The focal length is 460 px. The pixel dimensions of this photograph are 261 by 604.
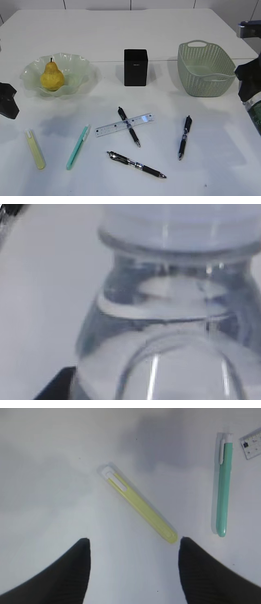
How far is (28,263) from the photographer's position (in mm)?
284

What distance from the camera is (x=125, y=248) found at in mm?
281

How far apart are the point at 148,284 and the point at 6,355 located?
97 millimetres

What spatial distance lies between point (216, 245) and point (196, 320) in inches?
1.86

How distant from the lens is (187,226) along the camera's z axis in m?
0.275

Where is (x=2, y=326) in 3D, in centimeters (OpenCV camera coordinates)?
(-7.7, 1.5, 29.3)

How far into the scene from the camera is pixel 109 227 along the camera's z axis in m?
0.278

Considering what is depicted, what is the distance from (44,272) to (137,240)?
0.059 metres

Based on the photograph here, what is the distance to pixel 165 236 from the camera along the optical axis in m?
0.278

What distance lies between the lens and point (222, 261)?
27.7cm

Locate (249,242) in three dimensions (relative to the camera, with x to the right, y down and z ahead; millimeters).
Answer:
(71, -36, 272)

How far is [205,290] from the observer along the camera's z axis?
0.282 meters

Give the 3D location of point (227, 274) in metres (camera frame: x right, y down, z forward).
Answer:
(0.059, -0.017, 0.278)

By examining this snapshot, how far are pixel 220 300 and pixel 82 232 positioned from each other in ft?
0.306

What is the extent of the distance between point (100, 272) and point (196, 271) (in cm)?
5.9

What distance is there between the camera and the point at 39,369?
29.6 cm

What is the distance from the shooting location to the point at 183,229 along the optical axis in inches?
10.87

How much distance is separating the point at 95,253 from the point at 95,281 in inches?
0.65
